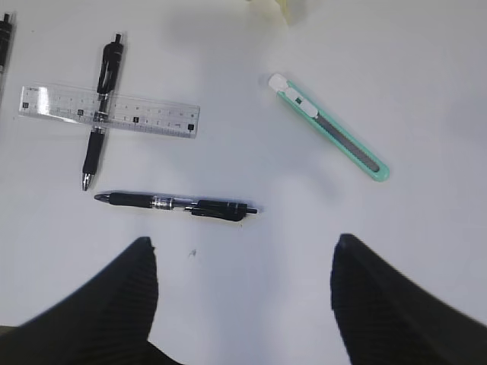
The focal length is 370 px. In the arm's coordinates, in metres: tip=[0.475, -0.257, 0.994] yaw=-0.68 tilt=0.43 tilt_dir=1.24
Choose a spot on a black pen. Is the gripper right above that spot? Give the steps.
Black pen: pixel (229, 211)
Where the gripper would land: (274, 191)
Gap right in the picture ≈ -0.038 m
Gap up in the picture ≈ -0.017 m
Picture right, in the arm's axes = (cos(yaw), sin(yaw)) = (cos(-0.68), sin(-0.68)) = (0.778, -0.629)
Picture up, in the arm's axes = (-sin(yaw), cos(yaw)) = (0.629, 0.778)
Move = gap right × picture right + gap up × picture up = -0.038 × (0.778, -0.629) + (-0.017) × (0.629, 0.778) = (-0.040, 0.011) m
New position = tip + move = (0.475, -0.257) + (-0.040, 0.011) = (0.435, -0.246) m
Distance to move = √((-0.040)² + 0.011²) = 0.041 m
Lined up (within 0.02 m)? 0.041 ≥ 0.02, so no
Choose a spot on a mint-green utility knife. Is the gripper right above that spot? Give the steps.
Mint-green utility knife: pixel (366, 160)
Where the gripper would land: (274, 191)
Gap right in the picture ≈ 0.076 m
Gap up in the picture ≈ 0.027 m
Picture right, in the arm's axes = (cos(yaw), sin(yaw)) = (cos(-0.68), sin(-0.68)) = (0.778, -0.629)
Picture up, in the arm's axes = (-sin(yaw), cos(yaw)) = (0.629, 0.778)
Move = gap right × picture right + gap up × picture up = 0.076 × (0.778, -0.629) + 0.027 × (0.629, 0.778) = (0.076, -0.027) m
New position = tip + move = (0.475, -0.257) + (0.076, -0.027) = (0.551, -0.284) m
Distance to move = √(0.076² + (-0.027)²) = 0.081 m
Lined up (within 0.02 m)? 0.081 ≥ 0.02, so no
